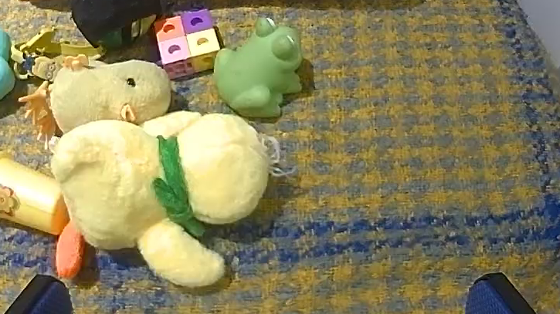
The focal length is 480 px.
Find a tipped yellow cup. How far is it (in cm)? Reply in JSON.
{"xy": [15, 199], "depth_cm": 24.5}
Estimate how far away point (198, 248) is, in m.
0.243
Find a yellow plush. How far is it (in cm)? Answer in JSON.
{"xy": [169, 184], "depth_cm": 23.6}
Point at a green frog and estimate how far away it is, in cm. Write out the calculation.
Pixel: (259, 72)
Edges: (225, 103), (299, 42)
Size in the image = sqrt((299 - 225)**2 + (103 - 42)**2) = 96 px
Real size ~ 6.0 cm
Distance = focal length * real size / size in the image = 480 * 6.0 / 96 = 30.0 cm
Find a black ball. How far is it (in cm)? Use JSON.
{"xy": [115, 6], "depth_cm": 29.1}
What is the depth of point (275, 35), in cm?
28.5
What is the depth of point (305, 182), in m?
0.281
